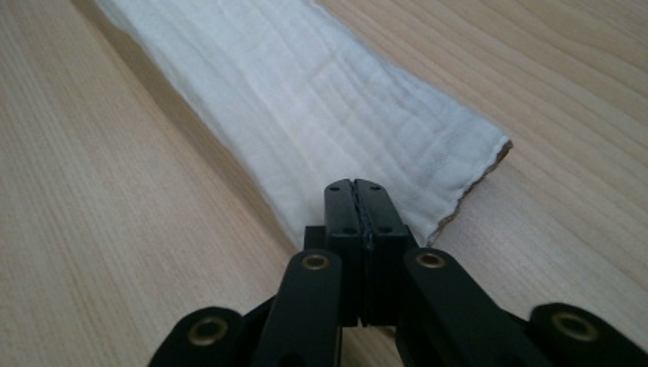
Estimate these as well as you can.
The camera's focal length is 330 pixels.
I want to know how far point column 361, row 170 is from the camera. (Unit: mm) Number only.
106
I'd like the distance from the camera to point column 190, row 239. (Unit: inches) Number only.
4.6
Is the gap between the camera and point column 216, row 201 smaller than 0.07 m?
no
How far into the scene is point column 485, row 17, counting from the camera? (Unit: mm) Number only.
148
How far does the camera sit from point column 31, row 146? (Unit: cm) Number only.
13.7
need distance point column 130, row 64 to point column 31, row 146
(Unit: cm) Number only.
5.3
